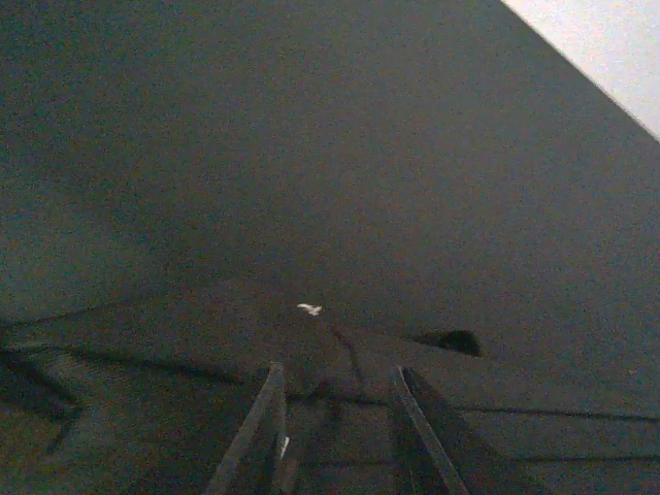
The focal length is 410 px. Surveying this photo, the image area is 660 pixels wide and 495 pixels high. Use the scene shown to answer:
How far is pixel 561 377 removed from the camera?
0.321 m

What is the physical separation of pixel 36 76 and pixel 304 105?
17.6cm

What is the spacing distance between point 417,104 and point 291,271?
0.187 m

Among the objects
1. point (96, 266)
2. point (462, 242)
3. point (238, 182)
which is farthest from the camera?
point (462, 242)

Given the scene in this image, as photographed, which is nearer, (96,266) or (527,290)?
(96,266)

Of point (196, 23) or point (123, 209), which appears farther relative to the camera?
point (196, 23)

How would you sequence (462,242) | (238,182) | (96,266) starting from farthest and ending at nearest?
(462,242)
(238,182)
(96,266)

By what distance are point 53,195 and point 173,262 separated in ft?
0.263

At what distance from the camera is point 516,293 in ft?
1.076

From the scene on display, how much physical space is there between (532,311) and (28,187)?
1.209 feet

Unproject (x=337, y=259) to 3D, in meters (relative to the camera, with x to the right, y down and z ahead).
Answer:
(0.008, 0.007, 0.286)

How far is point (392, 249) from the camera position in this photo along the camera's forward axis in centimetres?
30.2

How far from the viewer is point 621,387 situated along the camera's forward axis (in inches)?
13.33

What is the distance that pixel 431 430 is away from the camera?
0.231 ft

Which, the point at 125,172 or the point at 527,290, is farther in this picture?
the point at 527,290

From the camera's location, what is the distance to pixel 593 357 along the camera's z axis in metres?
0.338

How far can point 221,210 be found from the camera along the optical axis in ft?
0.880

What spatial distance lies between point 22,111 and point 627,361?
19.60 inches

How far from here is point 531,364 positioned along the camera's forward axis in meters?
0.316

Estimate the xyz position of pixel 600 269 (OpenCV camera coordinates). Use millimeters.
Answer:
(253, 19, 367)

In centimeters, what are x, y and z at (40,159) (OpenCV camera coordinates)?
(-17.2, -5.4, 24.1)

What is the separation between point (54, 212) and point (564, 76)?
48.0 centimetres

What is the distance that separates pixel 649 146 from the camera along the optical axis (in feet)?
1.439
